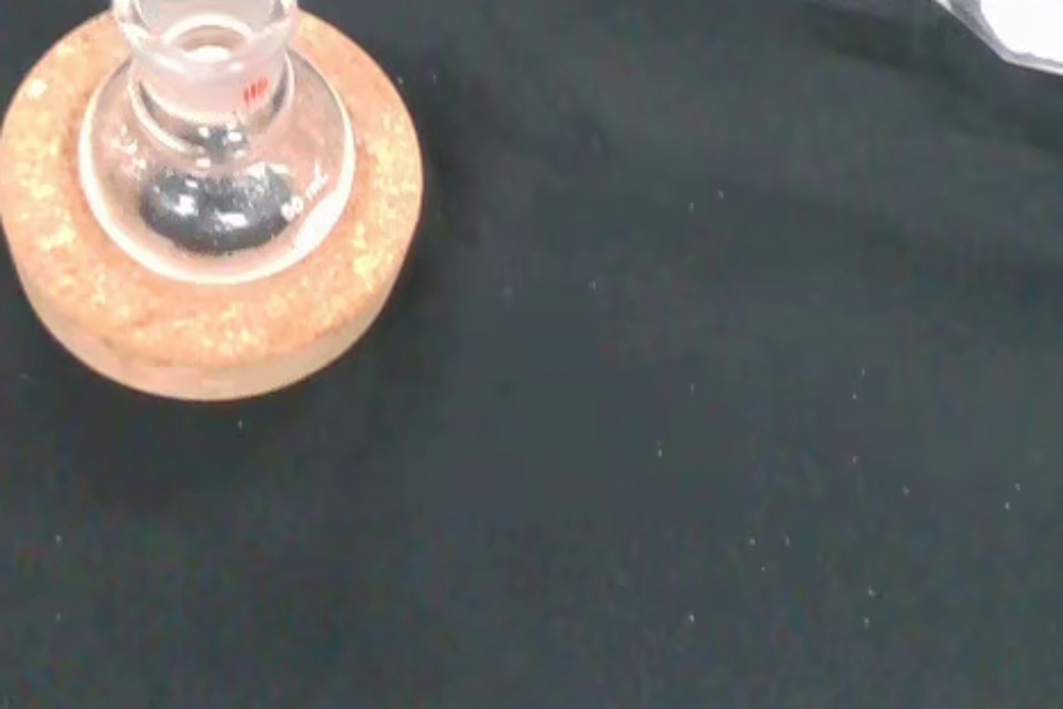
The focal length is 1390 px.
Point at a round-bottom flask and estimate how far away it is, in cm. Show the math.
Location: (215, 137)
Opposite edges: (81, 163), (310, 66)
Apparent size = sqrt((310 - 81)^2 + (163 - 66)^2) = 249 px
Real size ≈ 4.5 cm
Distance from the camera = focal length * real size / apparent size = 1390 * 4.5 / 249 = 25.1 cm
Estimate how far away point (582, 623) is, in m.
0.283
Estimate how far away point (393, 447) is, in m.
0.286
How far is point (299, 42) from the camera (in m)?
0.285
